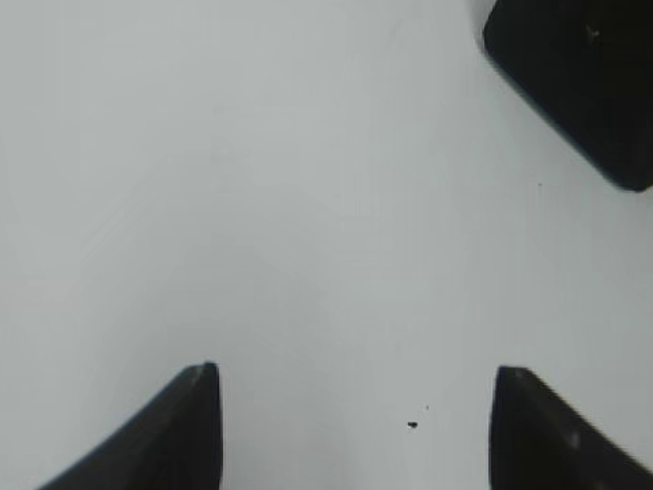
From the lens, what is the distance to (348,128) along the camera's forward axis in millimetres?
439

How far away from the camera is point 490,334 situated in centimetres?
36.6

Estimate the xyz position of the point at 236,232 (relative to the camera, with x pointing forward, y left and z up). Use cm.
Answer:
(40.5, 5.5, 0.8)

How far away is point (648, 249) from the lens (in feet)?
1.270

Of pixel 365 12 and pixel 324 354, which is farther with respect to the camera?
pixel 365 12

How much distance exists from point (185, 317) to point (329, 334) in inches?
3.23

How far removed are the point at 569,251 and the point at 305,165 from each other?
0.554 ft

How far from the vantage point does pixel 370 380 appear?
0.357m

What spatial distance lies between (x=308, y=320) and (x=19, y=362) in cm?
15.8

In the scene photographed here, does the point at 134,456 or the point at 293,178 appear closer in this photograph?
the point at 134,456

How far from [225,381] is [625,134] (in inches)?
10.55

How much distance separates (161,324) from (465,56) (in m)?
0.272

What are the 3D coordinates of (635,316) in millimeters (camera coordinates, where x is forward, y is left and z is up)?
(368, -171, -39)

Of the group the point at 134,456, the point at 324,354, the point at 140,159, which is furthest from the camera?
the point at 140,159

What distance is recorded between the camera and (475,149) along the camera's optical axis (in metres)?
0.426

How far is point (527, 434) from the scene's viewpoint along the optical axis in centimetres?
9.8

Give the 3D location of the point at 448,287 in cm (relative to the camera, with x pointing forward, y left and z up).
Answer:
(38.1, -7.0, -2.4)

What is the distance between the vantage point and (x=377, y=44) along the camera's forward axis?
0.473 meters

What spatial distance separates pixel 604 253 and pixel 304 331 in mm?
180

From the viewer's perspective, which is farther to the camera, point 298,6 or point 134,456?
point 298,6

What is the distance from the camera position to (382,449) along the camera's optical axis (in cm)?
34.0

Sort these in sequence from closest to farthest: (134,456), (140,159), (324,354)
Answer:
(134,456)
(324,354)
(140,159)

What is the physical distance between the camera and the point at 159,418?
0.097m
